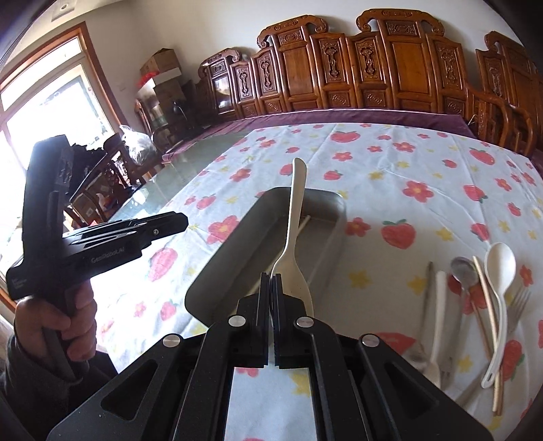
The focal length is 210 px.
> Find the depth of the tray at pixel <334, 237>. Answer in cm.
21.2 centimetres
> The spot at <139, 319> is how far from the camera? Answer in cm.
26.7 centimetres
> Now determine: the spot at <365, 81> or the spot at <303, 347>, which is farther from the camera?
the spot at <365, 81>
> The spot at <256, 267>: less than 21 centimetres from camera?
no
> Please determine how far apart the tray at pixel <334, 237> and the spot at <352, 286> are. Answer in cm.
6.0 centimetres
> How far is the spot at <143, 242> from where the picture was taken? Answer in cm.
13.5 centimetres
